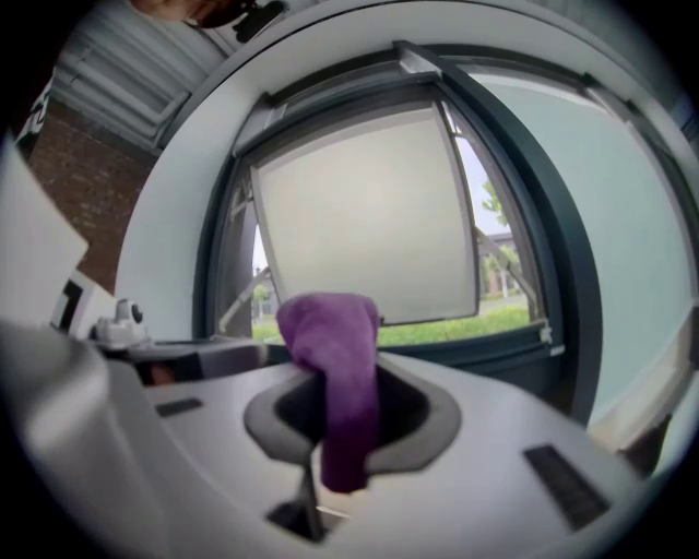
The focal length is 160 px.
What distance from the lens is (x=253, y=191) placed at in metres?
0.582

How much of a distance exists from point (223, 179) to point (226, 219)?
0.190m

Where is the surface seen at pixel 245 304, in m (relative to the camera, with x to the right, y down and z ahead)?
(-0.389, 0.099, 0.535)

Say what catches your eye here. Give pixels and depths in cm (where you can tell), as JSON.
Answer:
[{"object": "cloth", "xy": [339, 367], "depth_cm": 8.0}, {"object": "frosted window pane", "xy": [366, 217]}]

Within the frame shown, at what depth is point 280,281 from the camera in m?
0.649

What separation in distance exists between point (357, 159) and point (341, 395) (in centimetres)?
61.0

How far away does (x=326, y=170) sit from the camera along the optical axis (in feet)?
1.706

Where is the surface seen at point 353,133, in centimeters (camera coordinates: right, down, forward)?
(0.4, -49.2, 46.2)

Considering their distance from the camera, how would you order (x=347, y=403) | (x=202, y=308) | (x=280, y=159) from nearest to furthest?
(x=347, y=403) < (x=202, y=308) < (x=280, y=159)

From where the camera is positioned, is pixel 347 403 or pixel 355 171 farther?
pixel 355 171

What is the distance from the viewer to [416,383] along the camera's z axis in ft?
0.204

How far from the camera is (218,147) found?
18.24 inches

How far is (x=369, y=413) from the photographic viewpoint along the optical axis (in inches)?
3.00

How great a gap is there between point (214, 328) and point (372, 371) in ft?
1.720

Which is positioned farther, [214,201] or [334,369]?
[214,201]

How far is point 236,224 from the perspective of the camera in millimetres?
509

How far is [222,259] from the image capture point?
44.2cm

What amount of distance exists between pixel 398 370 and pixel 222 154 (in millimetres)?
890
